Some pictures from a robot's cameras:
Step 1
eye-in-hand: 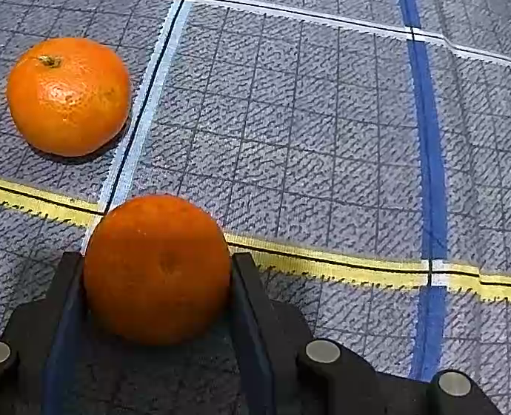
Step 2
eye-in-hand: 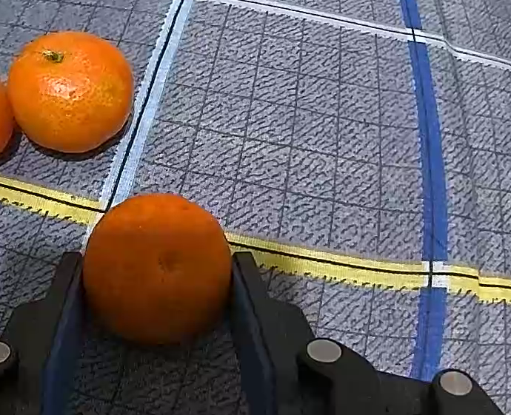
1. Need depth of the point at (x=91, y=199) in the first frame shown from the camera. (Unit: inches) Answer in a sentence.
It's 5.4 inches away.
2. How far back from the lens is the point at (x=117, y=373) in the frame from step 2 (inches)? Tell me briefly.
Roughly 4.5 inches from the viewpoint.
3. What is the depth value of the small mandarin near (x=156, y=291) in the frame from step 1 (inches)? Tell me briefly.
Around 4.0 inches.
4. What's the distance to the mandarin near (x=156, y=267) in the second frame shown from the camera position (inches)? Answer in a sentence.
Its depth is about 4.0 inches.
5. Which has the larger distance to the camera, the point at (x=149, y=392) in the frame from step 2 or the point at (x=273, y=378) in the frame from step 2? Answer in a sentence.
The point at (x=149, y=392) in the frame from step 2 is farther.
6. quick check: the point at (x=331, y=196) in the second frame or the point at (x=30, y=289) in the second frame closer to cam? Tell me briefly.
Should be the point at (x=30, y=289) in the second frame.
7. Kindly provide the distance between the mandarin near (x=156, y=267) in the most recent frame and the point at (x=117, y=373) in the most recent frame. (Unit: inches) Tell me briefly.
Around 1.5 inches, point to point.
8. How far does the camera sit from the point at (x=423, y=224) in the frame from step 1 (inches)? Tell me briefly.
Roughly 5.8 inches.
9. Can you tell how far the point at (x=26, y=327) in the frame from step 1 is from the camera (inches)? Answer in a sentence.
Its depth is about 3.2 inches.
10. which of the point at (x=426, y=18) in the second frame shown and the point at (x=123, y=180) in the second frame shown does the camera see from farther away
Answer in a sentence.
That's the point at (x=426, y=18) in the second frame shown.
